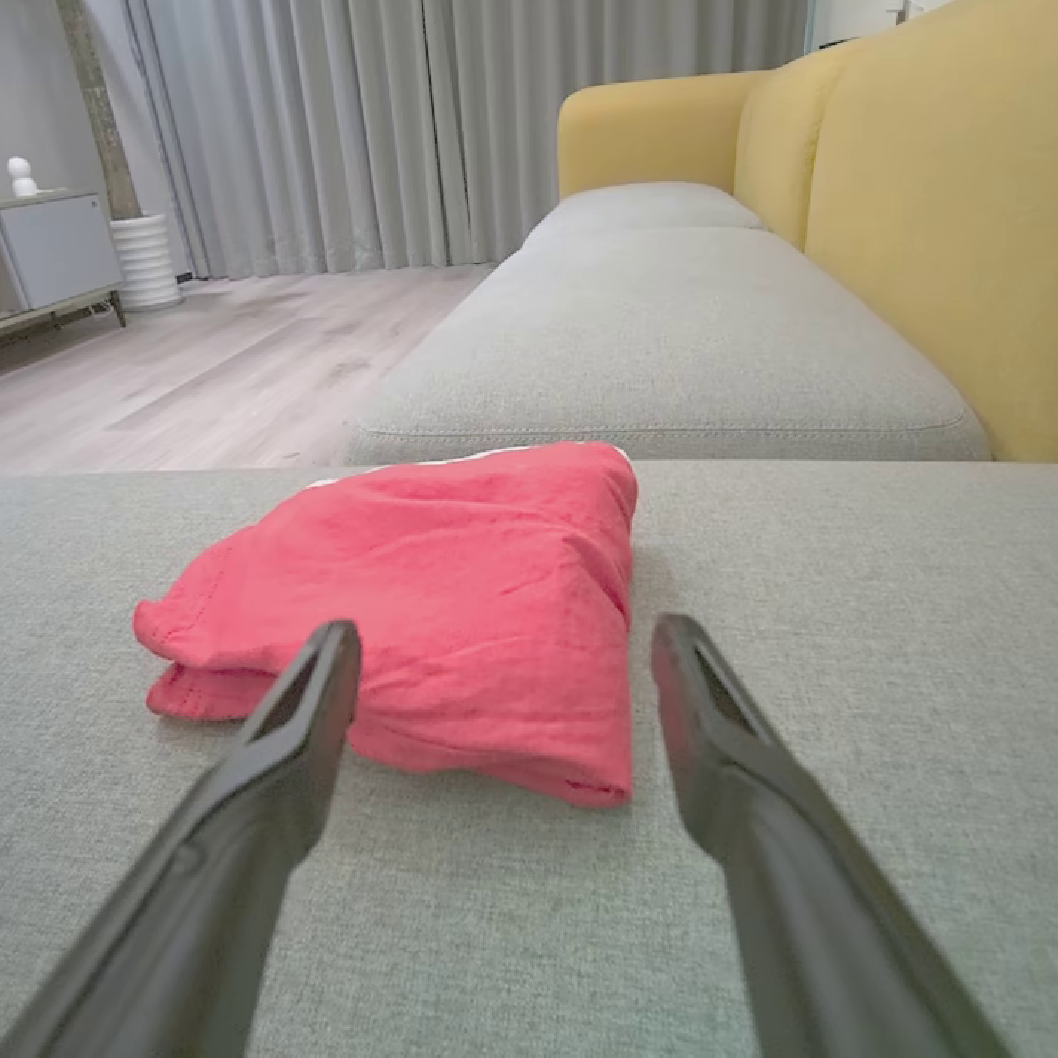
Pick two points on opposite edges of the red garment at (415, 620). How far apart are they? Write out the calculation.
Actual size ≈ 16.3 cm
Opposite edges: (136, 615), (626, 625)
Apparent size = √((626 - 136)² + (625 - 615)²) = 490 px
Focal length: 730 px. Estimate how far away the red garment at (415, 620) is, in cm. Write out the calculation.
Depth = focal length · actual size / apparent size = 730 · 16.3 / 490 = 24.3 cm
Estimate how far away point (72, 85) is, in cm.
293.2
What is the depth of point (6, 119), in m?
2.647
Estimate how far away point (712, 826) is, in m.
0.082
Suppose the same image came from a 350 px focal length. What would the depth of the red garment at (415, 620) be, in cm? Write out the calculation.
Depth = focal length · actual size / apparent size = 350 · 16.3 / 490 = 11.6 cm
